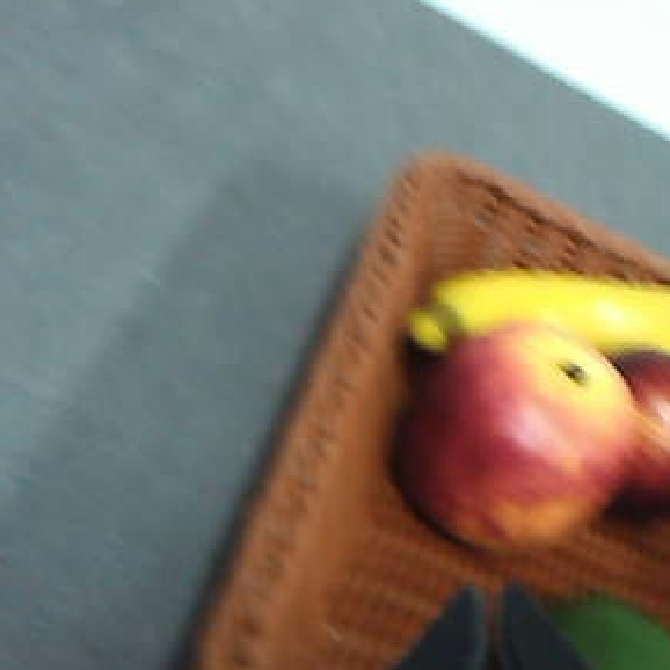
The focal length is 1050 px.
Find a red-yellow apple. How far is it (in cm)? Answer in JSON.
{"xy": [518, 427], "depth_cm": 31.3}
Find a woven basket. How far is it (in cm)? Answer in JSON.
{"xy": [339, 578], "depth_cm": 31.4}
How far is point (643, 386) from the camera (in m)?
0.368
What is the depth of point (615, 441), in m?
0.328
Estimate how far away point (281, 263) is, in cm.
42.1
